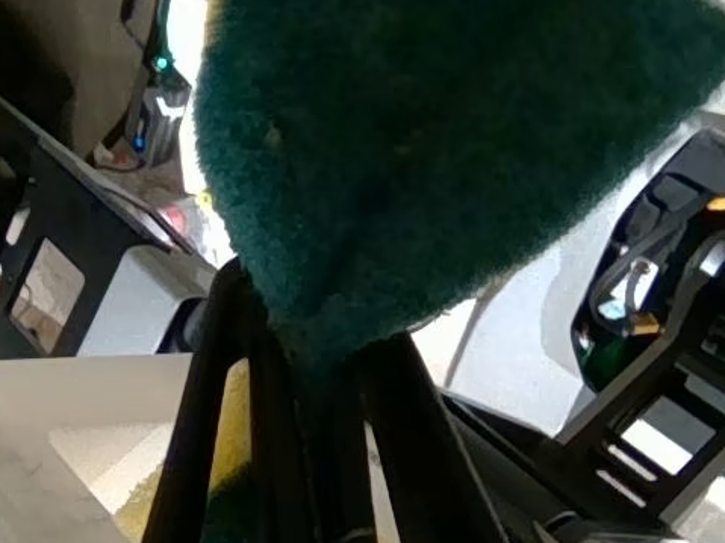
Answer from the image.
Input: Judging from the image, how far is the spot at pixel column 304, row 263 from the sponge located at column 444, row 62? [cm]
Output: 2.5 centimeters
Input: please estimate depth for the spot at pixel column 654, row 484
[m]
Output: 0.894 meters
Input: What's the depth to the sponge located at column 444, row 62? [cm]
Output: 10.5 centimeters
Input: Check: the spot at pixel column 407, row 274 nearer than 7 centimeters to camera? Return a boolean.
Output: false
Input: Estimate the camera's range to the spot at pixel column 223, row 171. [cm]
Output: 10.4 centimeters
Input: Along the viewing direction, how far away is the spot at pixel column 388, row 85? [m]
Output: 0.105 meters
